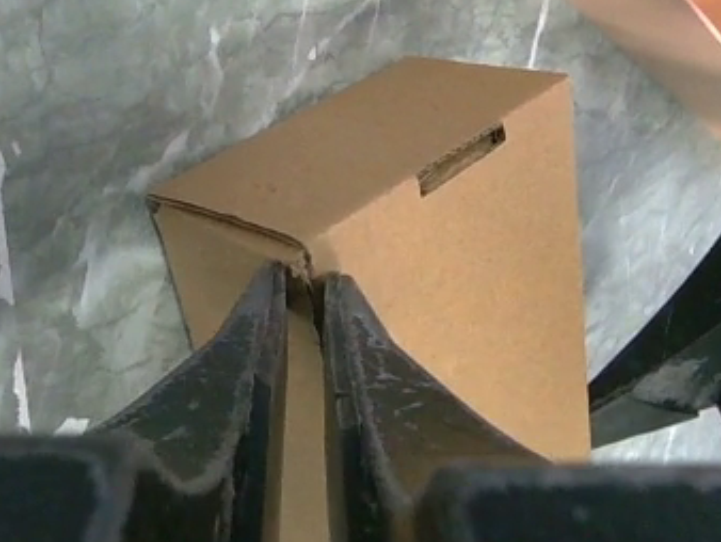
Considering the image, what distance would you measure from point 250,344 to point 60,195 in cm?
7.6

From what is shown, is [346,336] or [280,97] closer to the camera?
[346,336]

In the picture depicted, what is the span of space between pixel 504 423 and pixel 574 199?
57 mm

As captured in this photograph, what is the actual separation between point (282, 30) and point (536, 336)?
97mm

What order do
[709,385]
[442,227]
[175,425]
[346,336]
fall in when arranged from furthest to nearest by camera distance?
[709,385], [442,227], [346,336], [175,425]

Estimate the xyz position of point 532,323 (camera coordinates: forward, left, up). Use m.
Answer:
(0.206, -0.041, -0.012)

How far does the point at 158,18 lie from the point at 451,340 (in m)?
0.092

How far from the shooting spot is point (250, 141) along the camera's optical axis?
19.3 cm

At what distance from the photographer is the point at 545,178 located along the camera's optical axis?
19.5cm

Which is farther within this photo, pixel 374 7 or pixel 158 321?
pixel 374 7

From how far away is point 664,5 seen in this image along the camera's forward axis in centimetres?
26.5

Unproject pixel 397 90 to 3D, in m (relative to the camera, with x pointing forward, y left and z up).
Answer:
(0.204, -0.009, 0.045)

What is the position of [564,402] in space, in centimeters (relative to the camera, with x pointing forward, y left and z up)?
(22.9, -5.4, -3.4)

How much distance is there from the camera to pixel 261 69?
0.635 ft

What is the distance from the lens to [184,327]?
19.5 cm

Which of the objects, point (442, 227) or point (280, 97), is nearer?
point (442, 227)

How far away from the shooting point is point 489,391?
0.199 m

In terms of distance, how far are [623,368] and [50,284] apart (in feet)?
0.568

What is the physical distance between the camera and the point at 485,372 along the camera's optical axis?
195 mm

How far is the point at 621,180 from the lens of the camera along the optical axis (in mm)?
347

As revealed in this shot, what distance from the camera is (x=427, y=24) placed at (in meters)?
0.234

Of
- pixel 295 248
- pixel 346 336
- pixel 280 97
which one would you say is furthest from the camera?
pixel 280 97

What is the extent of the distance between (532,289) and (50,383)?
11.1 cm
